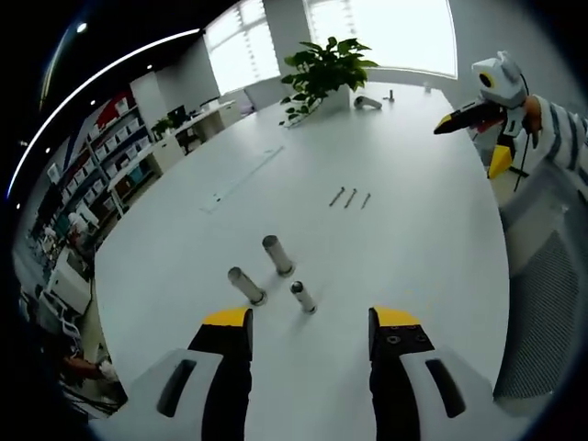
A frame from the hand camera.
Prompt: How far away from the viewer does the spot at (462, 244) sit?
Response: 21.9 cm

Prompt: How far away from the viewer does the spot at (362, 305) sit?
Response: 20.6 cm

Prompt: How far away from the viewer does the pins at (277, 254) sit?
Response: 22.5 cm

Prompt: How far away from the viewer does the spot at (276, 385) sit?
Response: 15.8 cm

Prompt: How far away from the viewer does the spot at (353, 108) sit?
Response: 74.0 cm

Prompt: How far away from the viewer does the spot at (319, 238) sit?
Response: 28.7 cm

